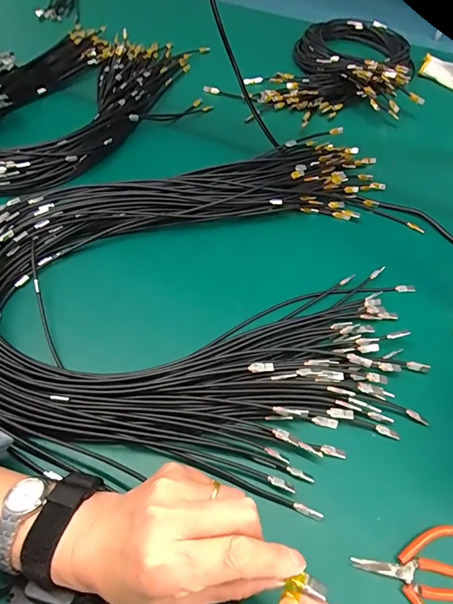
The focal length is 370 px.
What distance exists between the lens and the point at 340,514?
309 mm

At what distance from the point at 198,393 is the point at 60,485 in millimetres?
132

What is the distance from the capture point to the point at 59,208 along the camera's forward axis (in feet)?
1.481

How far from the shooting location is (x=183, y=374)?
1.131 ft

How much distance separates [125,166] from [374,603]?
0.619 m

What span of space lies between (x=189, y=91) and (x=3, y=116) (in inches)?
13.73

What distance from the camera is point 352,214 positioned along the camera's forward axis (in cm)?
51.7

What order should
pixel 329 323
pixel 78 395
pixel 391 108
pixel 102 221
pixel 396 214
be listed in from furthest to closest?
1. pixel 391 108
2. pixel 396 214
3. pixel 102 221
4. pixel 329 323
5. pixel 78 395

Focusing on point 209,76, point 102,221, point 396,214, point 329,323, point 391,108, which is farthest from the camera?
point 209,76

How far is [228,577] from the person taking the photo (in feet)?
0.589

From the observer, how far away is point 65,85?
2.294ft

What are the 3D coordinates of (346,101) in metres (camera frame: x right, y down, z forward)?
(0.225, -0.377, 0.703)

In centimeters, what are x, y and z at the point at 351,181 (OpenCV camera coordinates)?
(18.5, -17.9, 55.3)

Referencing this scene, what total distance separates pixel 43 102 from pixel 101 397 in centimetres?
60.1

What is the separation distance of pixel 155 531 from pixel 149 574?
0.68 inches

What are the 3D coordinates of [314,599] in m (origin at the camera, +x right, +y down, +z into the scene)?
(0.046, 0.154, 0.194)

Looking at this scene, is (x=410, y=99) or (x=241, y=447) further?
(x=410, y=99)

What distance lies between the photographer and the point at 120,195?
1.539 feet

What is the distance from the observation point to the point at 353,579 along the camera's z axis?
11.30 inches

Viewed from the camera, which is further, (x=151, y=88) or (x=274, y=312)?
(x=151, y=88)

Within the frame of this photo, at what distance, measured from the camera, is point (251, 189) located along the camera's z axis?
0.487 meters

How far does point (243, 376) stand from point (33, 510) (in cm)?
18.8

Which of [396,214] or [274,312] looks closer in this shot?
[274,312]
